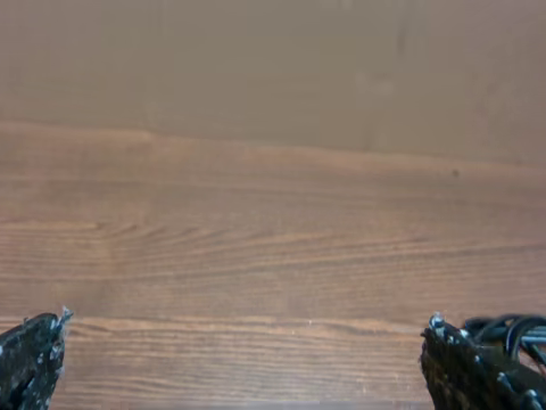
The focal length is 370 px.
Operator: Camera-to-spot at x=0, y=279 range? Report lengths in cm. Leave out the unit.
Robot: 28.9
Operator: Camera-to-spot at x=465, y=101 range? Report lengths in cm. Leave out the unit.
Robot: 65.0
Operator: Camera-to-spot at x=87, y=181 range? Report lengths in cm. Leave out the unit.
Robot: 43.5
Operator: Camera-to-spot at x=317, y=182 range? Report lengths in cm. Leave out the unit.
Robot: 52.8
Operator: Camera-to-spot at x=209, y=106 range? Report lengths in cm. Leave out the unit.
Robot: 58.2
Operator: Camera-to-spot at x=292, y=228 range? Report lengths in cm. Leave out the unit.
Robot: 42.1
